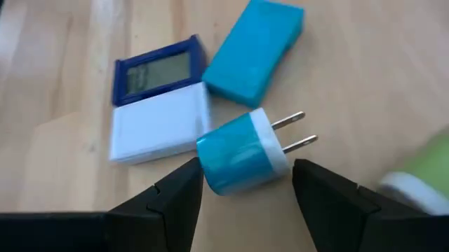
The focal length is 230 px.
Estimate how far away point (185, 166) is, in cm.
9.2
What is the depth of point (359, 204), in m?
0.061
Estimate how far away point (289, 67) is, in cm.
13.5
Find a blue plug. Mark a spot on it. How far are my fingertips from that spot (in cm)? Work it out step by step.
Where the fingertips would meet: at (247, 166), depth ≈ 10.9 cm
Blue plug: at (241, 154), depth ≈ 9.5 cm
Ahead = object depth - fingertip depth = 9.5 - 10.9 = -1.4 cm
Right of the fingertips ≈ -0.4 cm
Down from the fingertips ≈ -0.7 cm
Total distance = √(ahead² + right² + down²) = √((-1.4)² + (-0.4)² + (-0.7)²) = 1.6 cm
